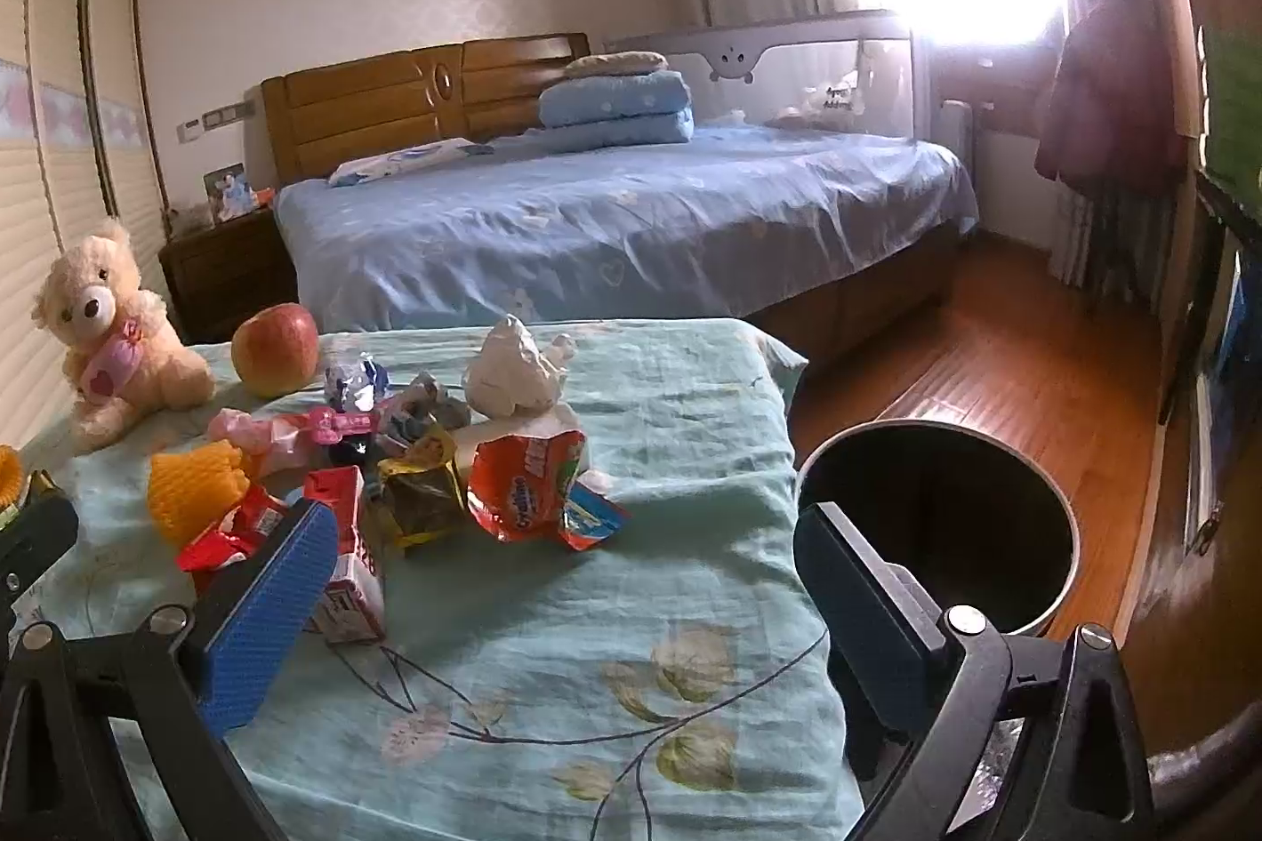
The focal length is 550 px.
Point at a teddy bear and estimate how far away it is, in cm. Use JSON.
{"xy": [128, 366], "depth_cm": 42.0}
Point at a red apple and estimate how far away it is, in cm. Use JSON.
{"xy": [276, 347], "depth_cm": 45.0}
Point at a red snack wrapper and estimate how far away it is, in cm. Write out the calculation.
Pixel: (518, 483)
Endpoints: (526, 436), (526, 538)
Apparent size = 538 − 436 = 102 px
Real size ≈ 5.1 cm
Distance = focal length × real size / apparent size = 550 × 5.1 / 102 = 27.5 cm
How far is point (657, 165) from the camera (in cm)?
126.2
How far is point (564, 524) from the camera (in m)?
0.254
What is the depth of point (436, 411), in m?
0.352
